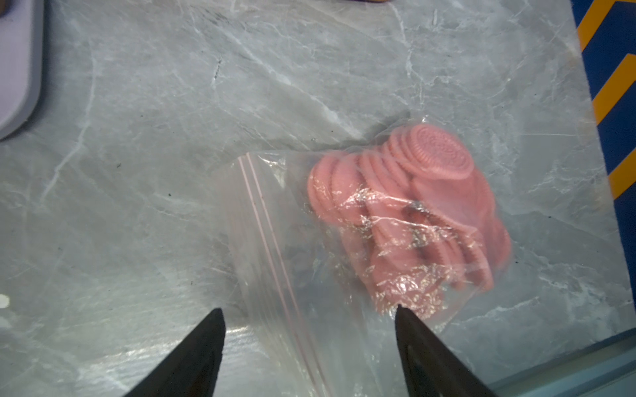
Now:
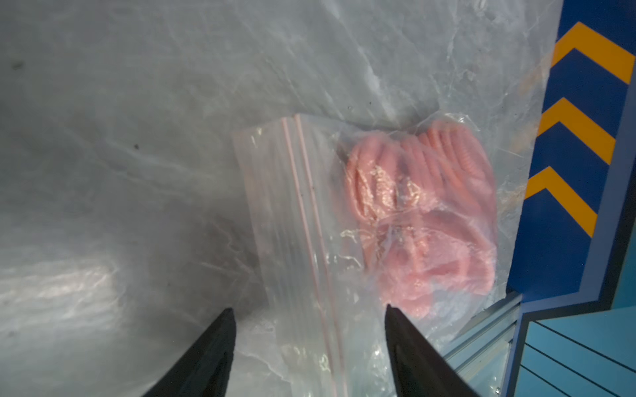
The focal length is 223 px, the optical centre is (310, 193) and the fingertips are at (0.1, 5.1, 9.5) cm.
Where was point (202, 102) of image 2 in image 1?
[204, 161]
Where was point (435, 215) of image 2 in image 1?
[387, 207]
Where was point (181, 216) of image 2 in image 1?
[196, 235]
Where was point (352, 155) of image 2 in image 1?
[310, 173]
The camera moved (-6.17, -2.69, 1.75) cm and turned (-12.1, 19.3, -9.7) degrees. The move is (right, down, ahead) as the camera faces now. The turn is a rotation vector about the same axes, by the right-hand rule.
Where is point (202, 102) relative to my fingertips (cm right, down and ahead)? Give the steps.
Match in image 1: (204, 161)
Lens distortion: small
Corrected for the turn = (204, 161) rotated by (12.1, -19.3, 9.7) degrees = (90, 62)
Disparity in x = 90 - 202 = -112 px
Pixels from centre = 90 - 310 = -220 px
Depth = (focal length · move right - pixels from centre · move ahead) / disparity = (223 · (-6.17) - (-220) · 1.75) / (-112) = (-1375.91 - (-385)) / (-112) = -990.91 / (-112) = 8.8 cm
Right of the camera ≈ -4.3 cm
Down from the camera ≈ -3.4 cm
Offset = (right, down, depth) - fingertips = (-4.3, -3.4, 8.8) - (0.1, 5.1, 9.5) = (-4.4, -8.5, -0.7) cm
Between the fingers? no
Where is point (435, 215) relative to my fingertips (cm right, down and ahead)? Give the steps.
Match in image 1: (387, 207)
Lens distortion: small
Corrected for the turn = (387, 207) rotated by (12.1, -19.3, 9.7) degrees = (310, 166)
Disparity in x = 310 - 435 = -125 px
Pixels from centre = 310 - 310 = 0 px
Depth = (focal length · move right - pixels from centre · move ahead) / disparity = (223 · (-6.17) - 0 · 1.75) / (-125) = (-1375.91 - 0) / (-125) = -1375.91 / (-125) = 11.0 cm
Right of the camera = (x - centre x) · depth / focal length = (435 - 310) · 11.0 / 223 = 6.2 cm
Down from the camera = (y - centre y) · depth / focal length = (215 - 193) · 11.0 / 223 = 1.1 cm
Offset = (right, down, depth) - fingertips = (6.2, 1.1, 11.0) - (0.1, 5.1, 9.5) = (6.1, -4.0, 1.5) cm
Between the fingers? no
